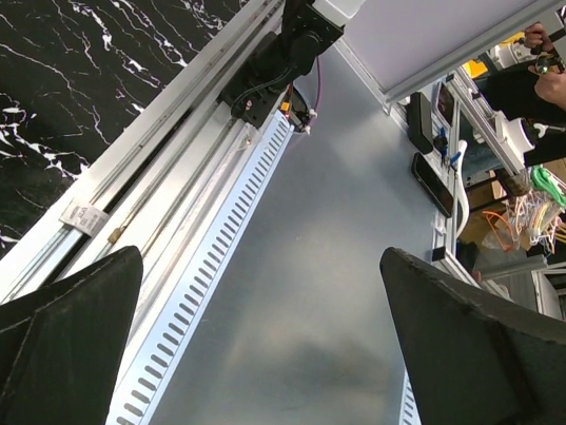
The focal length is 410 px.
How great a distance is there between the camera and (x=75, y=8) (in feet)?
1.39

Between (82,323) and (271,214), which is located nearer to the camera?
(82,323)

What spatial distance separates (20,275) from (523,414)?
343 millimetres

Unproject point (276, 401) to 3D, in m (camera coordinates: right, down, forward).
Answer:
(-0.007, 0.199, 0.435)

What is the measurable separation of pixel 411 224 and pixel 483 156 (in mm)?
735

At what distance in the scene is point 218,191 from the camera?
47.6 centimetres

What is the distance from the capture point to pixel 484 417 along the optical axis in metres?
0.08

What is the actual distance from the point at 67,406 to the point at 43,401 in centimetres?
1.2

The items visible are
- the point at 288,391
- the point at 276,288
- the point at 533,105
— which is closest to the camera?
the point at 288,391

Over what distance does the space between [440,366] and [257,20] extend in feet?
2.15

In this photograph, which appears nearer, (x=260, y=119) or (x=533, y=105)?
(x=260, y=119)

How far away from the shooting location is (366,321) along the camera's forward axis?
583 millimetres

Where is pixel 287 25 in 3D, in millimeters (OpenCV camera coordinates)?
(5, -230, 501)

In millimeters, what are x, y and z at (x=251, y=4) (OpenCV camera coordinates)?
(-52, -338, 658)

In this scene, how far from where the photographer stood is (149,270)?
0.38 meters

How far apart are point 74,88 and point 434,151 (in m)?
0.81

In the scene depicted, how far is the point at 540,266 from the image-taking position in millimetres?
1640

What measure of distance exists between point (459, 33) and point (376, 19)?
155 mm

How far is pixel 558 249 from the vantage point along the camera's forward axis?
3.08 meters

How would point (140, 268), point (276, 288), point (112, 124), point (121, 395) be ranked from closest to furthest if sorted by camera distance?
point (140, 268)
point (121, 395)
point (112, 124)
point (276, 288)

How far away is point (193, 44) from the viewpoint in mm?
529

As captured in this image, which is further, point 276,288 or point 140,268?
point 276,288

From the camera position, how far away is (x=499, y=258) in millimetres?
2840
